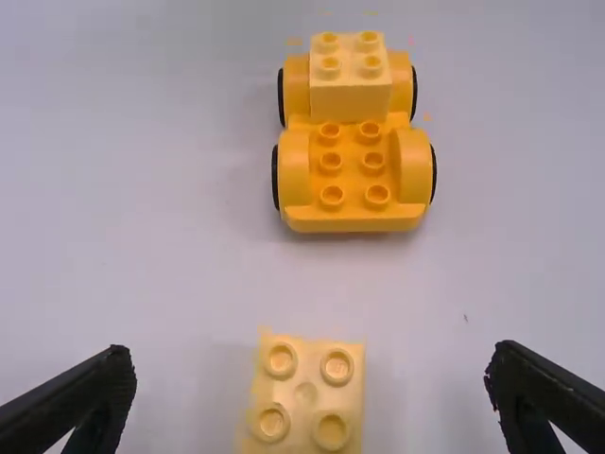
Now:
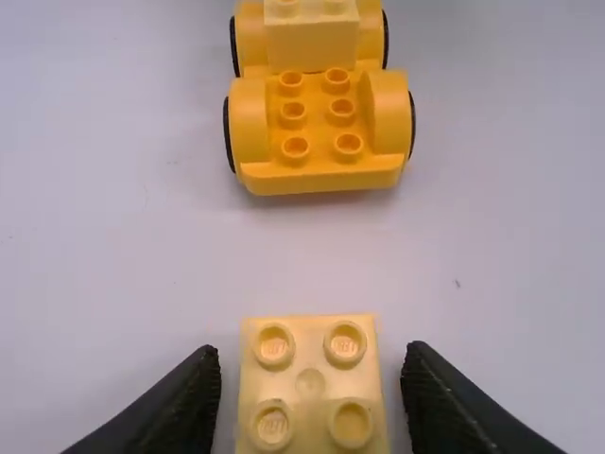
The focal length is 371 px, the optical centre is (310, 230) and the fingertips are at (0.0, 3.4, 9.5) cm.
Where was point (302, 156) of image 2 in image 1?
[337, 204]
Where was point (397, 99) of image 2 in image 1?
[420, 157]
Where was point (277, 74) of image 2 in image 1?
[317, 124]
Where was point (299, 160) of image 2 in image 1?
[334, 206]
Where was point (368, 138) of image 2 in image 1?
[394, 189]
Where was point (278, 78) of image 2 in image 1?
[318, 128]
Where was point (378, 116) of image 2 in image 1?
[404, 171]
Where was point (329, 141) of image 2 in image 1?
[361, 190]
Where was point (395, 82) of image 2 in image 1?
[419, 141]
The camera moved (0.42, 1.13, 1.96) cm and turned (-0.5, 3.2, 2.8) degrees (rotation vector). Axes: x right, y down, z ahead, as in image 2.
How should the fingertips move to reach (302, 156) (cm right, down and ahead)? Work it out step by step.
In image 1: (337, 204)
Lens distortion: small
With the camera's turn undone = (337, 204) rotated by (0.5, -3.2, -2.8) degrees = (315, 200)
Parallax in y = 200 - 156 = 44 px
Pixels from centre = 200 - 230 = -30 px
Depth = (focal length * move down - pixels from centre * move ahead) / parallax = (371 * 1.13 - (-30) * 1.96) / 44 = (419.23 - (-58.8)) / 44 = 478.03 / 44 = 10.9 cm
Right of the camera = (x - centre x) * depth / focal length = (302 - 310) * 10.9 / 371 = -0.2 cm
Down from the camera = (y - centre y) * depth / focal length = (156 - 230) * 10.9 / 371 = -2.2 cm
From the fingertips = (right, down, depth) - fingertips = (-0.2, -2.2, 10.9) - (0.0, 3.4, 9.5) = (-0.2, -5.6, 1.4) cm
If I closed now, would that point be between the fingertips? no
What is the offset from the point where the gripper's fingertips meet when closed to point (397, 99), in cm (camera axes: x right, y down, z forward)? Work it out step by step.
In image 1: (420, 157)
Lens distortion: small
With the camera's turn undone = (420, 157) rotated by (0.5, -3.2, -2.8) degrees = (394, 150)
Parallax in y = 150 - 99 = 51 px
Pixels from centre = 150 - 230 = -80 px
Depth = (focal length * move down - pixels from centre * move ahead) / parallax = (371 * 1.13 - (-80) * 1.96) / 51 = (419.23 - (-156.8)) / 51 = 576.03 / 51 = 11.3 cm
Right of the camera = (x - centre x) * depth / focal length = (397 - 310) * 11.3 / 371 = 2.6 cm
Down from the camera = (y - centre y) * depth / focal length = (99 - 230) * 11.3 / 371 = -4.0 cm
From the fingertips = (right, down, depth) - fingertips = (2.6, -4.0, 11.3) - (0.0, 3.4, 9.5) = (2.6, -7.4, 1.8) cm
If I closed now, would that point be between the fingertips? no
